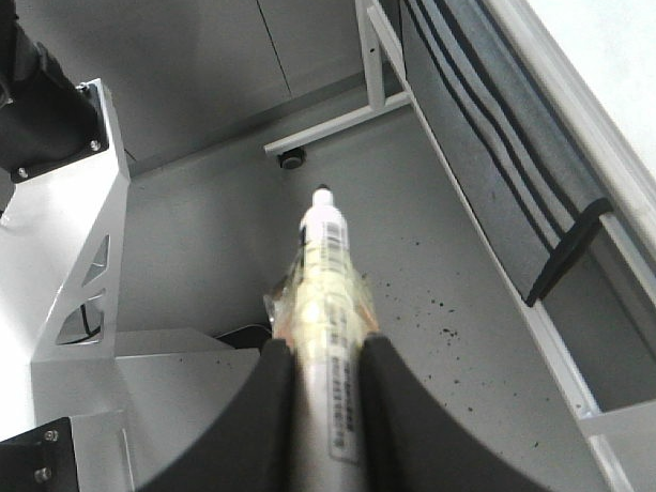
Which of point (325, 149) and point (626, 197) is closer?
point (626, 197)

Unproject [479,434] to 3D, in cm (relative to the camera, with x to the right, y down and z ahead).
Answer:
(28.5, 35.4, 100.0)

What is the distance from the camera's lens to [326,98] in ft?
4.160

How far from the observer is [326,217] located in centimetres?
15.2

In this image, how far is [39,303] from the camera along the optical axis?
0.497 m

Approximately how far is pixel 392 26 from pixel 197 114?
554 mm

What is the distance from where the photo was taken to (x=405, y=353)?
107.4cm

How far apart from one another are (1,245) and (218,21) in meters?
0.640

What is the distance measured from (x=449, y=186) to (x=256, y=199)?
45.6 centimetres

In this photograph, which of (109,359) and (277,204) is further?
(277,204)

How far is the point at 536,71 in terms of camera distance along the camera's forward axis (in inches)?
13.06

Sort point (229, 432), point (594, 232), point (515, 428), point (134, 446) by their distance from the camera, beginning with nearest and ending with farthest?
point (229, 432) → point (594, 232) → point (134, 446) → point (515, 428)

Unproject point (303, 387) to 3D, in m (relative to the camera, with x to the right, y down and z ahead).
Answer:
(-0.005, 0.027, 0.102)

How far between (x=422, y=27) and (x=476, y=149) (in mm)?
159

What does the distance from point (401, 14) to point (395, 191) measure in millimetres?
551

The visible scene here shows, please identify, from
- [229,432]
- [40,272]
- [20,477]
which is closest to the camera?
[229,432]

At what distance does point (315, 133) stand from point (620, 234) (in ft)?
3.008

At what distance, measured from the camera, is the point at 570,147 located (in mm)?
403

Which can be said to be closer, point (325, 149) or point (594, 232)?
point (594, 232)

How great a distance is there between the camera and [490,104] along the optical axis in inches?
19.66

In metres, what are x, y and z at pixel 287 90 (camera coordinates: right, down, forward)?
(-0.093, -0.357, 1.195)

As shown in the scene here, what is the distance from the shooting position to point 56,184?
1.571 ft

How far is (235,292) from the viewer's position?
1183 mm
